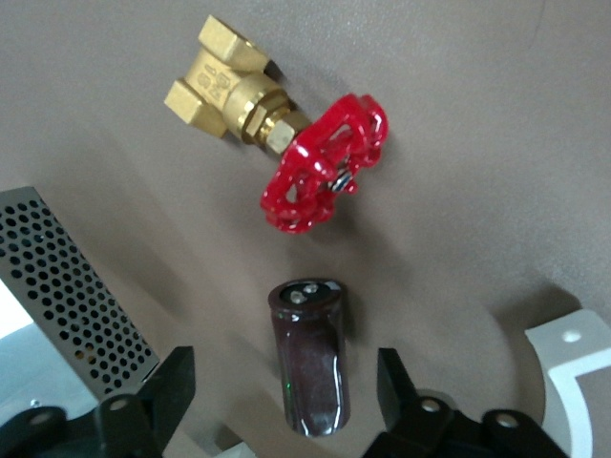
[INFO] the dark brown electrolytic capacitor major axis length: 65 mm
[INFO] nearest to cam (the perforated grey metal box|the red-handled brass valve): the red-handled brass valve
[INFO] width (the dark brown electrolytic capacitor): 27 mm
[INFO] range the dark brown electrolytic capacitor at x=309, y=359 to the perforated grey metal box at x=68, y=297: 113 mm
